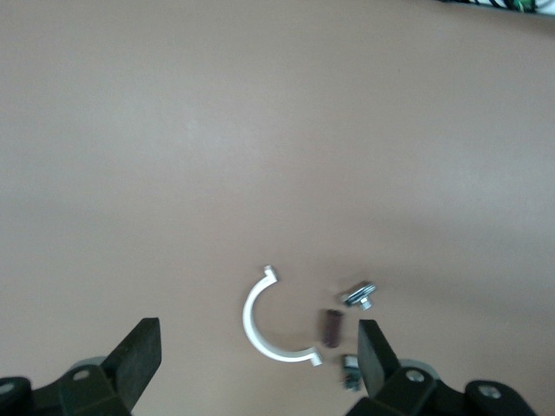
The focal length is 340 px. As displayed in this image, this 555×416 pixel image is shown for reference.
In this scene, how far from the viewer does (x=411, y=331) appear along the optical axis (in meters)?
0.61

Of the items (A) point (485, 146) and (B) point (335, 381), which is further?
(B) point (335, 381)

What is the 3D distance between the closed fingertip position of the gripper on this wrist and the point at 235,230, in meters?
0.45

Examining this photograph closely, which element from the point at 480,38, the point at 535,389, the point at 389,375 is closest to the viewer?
the point at 389,375

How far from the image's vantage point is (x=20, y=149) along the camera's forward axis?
0.61 m

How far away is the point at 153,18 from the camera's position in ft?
1.87

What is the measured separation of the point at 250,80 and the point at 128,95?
218 mm

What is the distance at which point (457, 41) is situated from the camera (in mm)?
544

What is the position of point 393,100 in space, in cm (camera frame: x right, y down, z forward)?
(19.0, -18.7, 56.2)

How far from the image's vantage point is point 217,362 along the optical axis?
0.64m

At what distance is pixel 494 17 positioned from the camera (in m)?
0.54

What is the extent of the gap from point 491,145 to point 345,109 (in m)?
0.25

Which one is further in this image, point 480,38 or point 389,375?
point 480,38

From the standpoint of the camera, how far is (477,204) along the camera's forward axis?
1.879ft

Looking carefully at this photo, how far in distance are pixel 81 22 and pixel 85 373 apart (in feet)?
2.19

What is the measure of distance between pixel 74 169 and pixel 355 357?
2.032 feet

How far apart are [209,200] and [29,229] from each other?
1.156ft

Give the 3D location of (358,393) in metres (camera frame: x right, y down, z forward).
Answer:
(0.147, 0.342, 0.626)

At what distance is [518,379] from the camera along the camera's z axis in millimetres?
604

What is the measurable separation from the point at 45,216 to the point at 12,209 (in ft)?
0.21

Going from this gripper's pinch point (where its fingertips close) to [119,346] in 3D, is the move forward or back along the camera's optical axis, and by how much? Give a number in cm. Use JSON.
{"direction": "back", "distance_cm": 3.8}

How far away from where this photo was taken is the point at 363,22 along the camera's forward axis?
55.0 centimetres

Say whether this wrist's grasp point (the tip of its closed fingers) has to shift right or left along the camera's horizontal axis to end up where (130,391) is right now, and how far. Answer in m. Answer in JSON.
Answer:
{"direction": "left", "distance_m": 0.046}

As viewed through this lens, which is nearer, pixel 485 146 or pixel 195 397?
pixel 485 146

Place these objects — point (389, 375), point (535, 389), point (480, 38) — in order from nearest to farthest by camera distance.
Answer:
point (389, 375) → point (480, 38) → point (535, 389)

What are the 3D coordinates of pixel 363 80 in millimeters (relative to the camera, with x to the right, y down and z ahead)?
(140, -221, 561)

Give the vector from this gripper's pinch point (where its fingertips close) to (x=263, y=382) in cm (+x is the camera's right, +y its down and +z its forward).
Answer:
(-2.2, 26.3, 47.1)
